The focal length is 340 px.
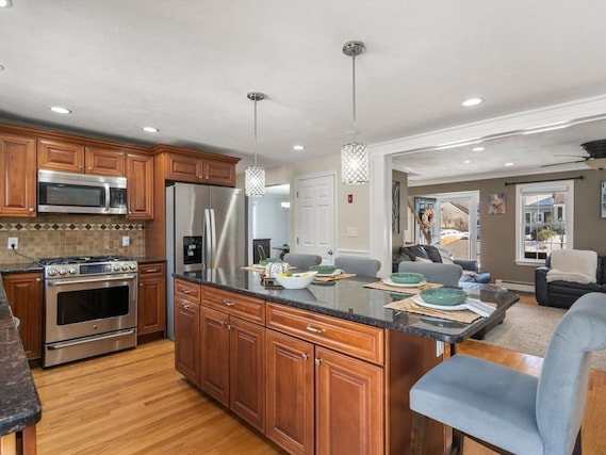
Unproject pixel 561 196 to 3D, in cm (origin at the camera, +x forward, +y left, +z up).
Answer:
(607, -464, 55)

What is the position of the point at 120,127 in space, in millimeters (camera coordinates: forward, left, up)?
(3488, 1846, 1015)

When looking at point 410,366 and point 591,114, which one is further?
point 591,114

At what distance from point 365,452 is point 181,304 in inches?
70.9

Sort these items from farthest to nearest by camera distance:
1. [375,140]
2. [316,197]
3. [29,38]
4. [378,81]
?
[316,197] → [375,140] → [378,81] → [29,38]

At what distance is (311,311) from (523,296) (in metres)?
5.94

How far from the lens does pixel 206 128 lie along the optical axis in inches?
139

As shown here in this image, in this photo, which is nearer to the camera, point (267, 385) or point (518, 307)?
point (267, 385)

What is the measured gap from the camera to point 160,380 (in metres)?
2.89

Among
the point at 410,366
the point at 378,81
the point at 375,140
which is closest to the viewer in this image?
the point at 410,366

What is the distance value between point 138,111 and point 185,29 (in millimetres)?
1460

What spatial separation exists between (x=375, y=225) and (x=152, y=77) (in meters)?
2.84

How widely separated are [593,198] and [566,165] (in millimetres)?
694

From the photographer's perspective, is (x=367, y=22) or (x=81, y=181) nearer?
(x=367, y=22)

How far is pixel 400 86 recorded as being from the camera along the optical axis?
2.49 m

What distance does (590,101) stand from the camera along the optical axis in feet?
8.89

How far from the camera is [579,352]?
1.05 m

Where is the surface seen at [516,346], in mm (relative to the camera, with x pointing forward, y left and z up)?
(3551, -2231, -1249)

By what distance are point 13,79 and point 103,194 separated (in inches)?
57.8

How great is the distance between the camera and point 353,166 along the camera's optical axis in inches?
87.3

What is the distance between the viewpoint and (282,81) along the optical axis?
2414 millimetres

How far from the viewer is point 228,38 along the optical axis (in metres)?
1.88

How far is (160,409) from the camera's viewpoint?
243 centimetres
